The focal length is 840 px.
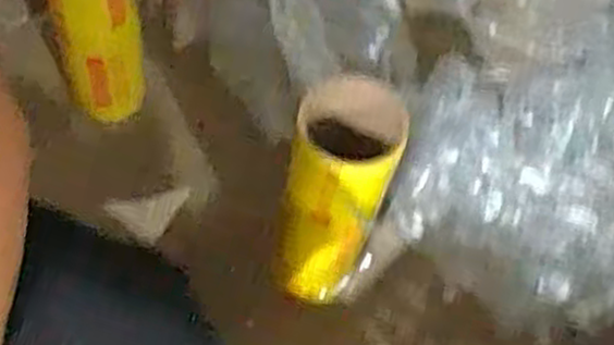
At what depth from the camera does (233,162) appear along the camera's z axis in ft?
3.320

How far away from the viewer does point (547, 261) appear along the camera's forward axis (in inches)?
36.48

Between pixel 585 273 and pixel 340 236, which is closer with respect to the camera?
pixel 340 236

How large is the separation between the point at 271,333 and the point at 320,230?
0.225m

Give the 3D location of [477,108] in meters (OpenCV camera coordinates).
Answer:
(0.185, -0.070, 0.974)

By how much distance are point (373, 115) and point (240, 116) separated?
13.66 inches

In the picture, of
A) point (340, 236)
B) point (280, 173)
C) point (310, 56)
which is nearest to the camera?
point (340, 236)

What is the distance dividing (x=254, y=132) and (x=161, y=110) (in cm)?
12.2

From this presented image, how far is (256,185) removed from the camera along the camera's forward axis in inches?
39.30

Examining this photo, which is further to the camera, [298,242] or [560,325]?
[560,325]

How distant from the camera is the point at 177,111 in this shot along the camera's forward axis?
1.038m

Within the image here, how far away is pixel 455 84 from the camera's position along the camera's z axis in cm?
98.1

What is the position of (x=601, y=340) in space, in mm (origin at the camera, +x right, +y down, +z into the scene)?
(288, 167, 887)

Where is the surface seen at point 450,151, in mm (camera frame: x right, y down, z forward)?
(155, -22, 969)

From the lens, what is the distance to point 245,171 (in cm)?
100.6

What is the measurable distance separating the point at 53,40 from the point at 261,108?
0.265m

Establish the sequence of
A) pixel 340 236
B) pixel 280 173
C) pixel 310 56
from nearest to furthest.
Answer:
pixel 340 236 → pixel 310 56 → pixel 280 173

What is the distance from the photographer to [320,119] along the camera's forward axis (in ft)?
2.342

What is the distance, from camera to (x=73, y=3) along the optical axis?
0.803 meters

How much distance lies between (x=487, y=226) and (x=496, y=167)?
6.7 cm

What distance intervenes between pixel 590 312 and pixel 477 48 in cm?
35.9

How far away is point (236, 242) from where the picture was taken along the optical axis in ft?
3.196

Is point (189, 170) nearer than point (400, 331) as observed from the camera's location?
No
